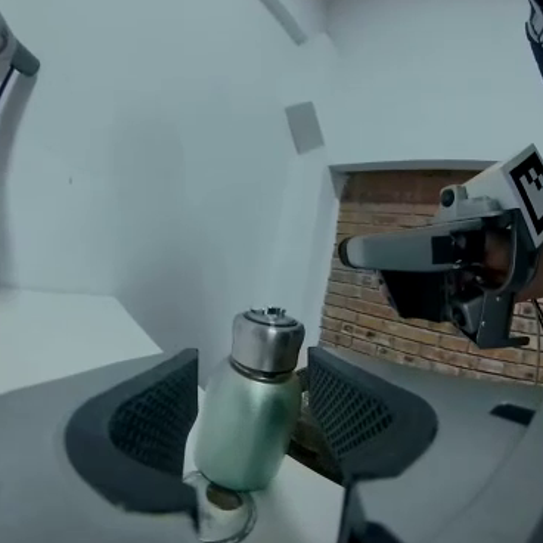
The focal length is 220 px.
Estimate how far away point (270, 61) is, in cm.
82.8
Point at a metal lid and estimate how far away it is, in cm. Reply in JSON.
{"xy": [266, 340], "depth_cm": 13.8}
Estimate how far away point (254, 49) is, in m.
0.749
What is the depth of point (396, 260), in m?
0.126
